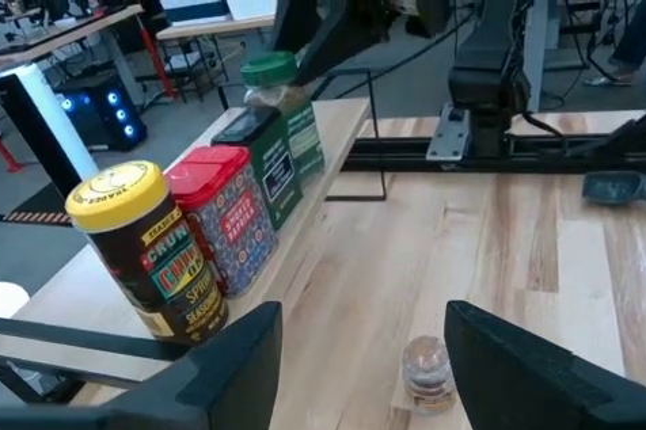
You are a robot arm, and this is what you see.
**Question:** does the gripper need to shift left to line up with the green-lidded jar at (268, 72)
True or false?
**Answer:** True.

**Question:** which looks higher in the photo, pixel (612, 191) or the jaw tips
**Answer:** Pixel (612, 191) is higher in the photo.

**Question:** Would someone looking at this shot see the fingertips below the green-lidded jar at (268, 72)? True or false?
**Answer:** True.

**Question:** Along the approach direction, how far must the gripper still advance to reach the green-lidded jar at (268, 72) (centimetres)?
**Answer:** The green-lidded jar at (268, 72) is 26.2 cm ahead.

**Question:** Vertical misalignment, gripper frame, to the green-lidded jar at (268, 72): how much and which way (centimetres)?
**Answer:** A correction of 6.7 cm up.

